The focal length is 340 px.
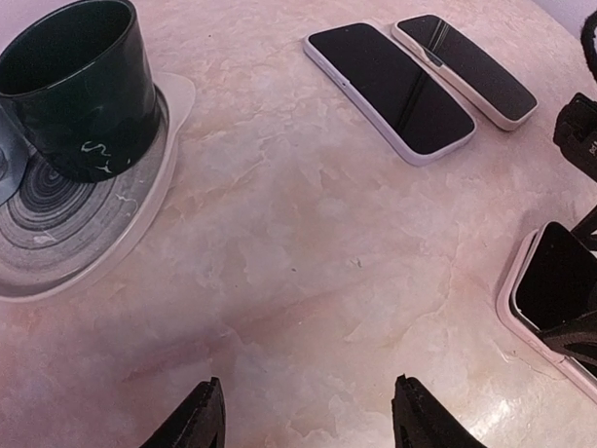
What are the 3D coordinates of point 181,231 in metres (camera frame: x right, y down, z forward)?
(-0.068, 0.004, 0.193)

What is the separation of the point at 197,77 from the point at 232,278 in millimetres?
166

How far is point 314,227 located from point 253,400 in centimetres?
10.2

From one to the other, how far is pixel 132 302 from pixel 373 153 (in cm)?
17.7

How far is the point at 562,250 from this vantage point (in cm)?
18.7

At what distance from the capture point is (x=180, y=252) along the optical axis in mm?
188

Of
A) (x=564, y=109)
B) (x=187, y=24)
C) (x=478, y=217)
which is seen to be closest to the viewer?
(x=564, y=109)

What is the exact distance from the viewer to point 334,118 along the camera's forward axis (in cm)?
23.7

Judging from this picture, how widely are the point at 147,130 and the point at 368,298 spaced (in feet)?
0.538

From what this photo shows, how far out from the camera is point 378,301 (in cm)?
18.3

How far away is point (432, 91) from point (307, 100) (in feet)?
0.327

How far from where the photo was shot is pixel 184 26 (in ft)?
0.925

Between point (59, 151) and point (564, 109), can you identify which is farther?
point (59, 151)

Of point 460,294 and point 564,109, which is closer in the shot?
point 564,109

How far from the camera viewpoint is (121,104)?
156 mm

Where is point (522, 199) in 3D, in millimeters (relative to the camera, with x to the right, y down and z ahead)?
(168, -19, 220)

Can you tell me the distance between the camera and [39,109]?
123 mm

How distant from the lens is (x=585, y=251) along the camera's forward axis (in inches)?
7.24

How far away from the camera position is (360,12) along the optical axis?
309mm

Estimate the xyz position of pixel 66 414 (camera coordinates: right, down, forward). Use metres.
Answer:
(-0.130, 0.106, 0.141)

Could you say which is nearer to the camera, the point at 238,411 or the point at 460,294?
the point at 238,411

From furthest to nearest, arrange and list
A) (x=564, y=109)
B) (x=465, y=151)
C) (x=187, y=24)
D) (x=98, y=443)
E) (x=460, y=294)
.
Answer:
1. (x=187, y=24)
2. (x=465, y=151)
3. (x=460, y=294)
4. (x=98, y=443)
5. (x=564, y=109)

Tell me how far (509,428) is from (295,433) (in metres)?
0.127
